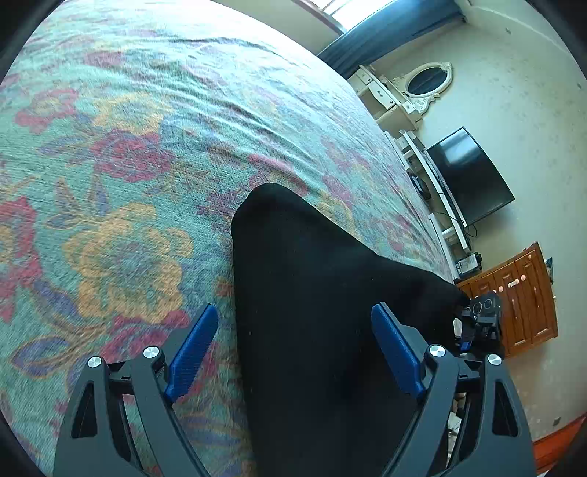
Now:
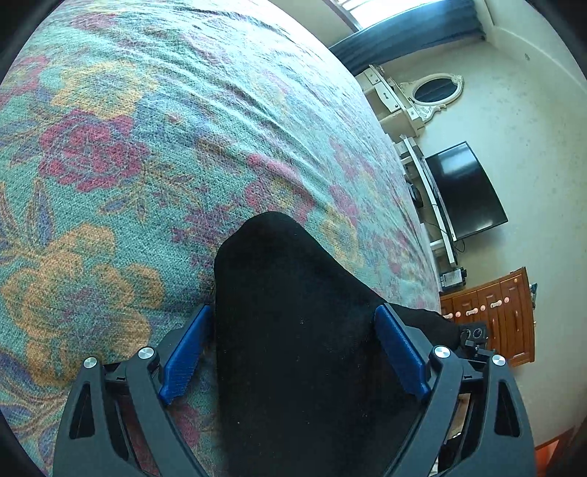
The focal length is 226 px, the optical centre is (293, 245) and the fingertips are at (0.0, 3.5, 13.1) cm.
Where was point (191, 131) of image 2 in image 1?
[203, 141]
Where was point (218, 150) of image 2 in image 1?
[225, 153]
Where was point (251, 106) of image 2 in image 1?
[247, 118]
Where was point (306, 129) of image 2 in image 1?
[297, 132]
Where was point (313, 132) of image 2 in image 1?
[305, 134]
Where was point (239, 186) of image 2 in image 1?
[243, 177]
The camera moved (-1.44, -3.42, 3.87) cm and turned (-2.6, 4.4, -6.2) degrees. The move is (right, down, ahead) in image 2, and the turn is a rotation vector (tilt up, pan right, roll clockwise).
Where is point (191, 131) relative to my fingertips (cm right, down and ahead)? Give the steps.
In image 1: (203, 141)
Lens distortion: too large to triangulate
Estimated depth ~ 12.7 cm
Right of the camera ~ -6.9 cm
Down from the camera ~ -7.7 cm
From the fingertips = (right, down, depth) - fingertips = (-6.9, -7.7, 12.7) - (0.0, 3.5, 13.1) = (-6.9, -11.2, -0.4) cm
Between the fingers? no
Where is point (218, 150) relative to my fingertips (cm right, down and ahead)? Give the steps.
In image 1: (225, 153)
Lens distortion: too large to triangulate
Estimated depth ~ 14.1 cm
Right of the camera ~ -5.3 cm
Down from the camera ~ -6.6 cm
From the fingertips = (right, down, depth) - fingertips = (-5.3, -6.6, 14.1) - (0.0, 3.5, 13.1) = (-5.3, -10.1, 1.0) cm
Between the fingers? no
